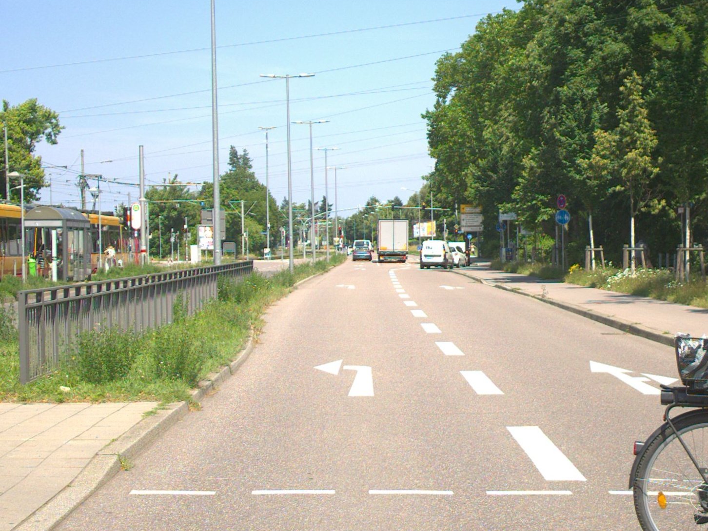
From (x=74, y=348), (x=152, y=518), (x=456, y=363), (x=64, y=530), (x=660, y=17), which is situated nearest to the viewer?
(x=64, y=530)

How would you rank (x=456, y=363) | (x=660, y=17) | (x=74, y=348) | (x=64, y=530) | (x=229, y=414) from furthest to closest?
(x=660, y=17) > (x=456, y=363) > (x=74, y=348) > (x=229, y=414) > (x=64, y=530)

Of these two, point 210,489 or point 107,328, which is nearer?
point 210,489

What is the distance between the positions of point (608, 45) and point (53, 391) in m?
46.5

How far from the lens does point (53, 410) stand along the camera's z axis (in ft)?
46.0

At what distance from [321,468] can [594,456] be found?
1989 millimetres

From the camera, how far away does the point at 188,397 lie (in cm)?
1476

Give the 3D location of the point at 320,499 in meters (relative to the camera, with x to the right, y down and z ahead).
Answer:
(-0.19, 1.36, 9.78)

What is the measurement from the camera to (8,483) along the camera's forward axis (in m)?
10.0

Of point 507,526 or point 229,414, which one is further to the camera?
point 229,414

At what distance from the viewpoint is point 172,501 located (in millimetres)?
9843

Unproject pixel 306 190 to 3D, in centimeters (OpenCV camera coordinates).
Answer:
(-201, -316, 7125)

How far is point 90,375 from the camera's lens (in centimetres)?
1561

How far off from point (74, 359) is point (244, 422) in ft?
11.4

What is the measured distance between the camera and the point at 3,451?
1126 centimetres

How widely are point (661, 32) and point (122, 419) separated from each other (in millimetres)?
48029

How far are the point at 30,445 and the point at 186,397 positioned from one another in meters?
3.30

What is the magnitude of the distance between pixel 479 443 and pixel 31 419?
3.59 metres

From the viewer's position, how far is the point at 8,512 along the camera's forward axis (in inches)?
357

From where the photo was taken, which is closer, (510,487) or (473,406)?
(510,487)

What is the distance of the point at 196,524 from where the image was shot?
29.3ft

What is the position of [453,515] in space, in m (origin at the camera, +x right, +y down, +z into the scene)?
(0.55, 1.37, 9.20)

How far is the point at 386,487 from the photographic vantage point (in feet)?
33.7
